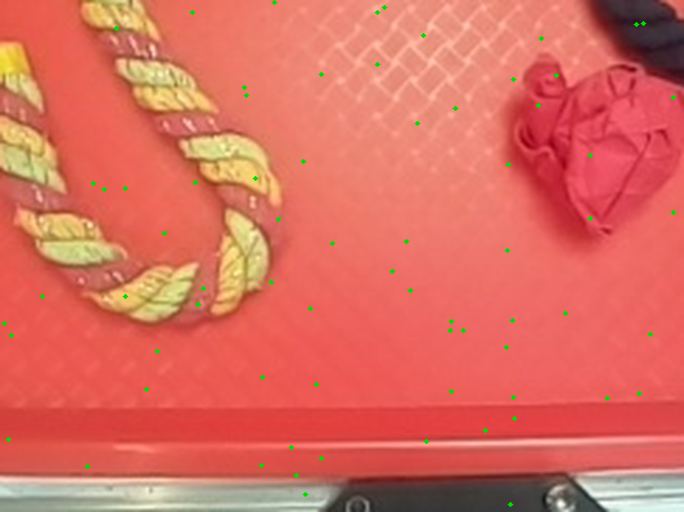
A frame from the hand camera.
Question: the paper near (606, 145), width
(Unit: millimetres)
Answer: 53

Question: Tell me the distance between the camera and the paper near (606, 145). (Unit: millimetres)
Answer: 266

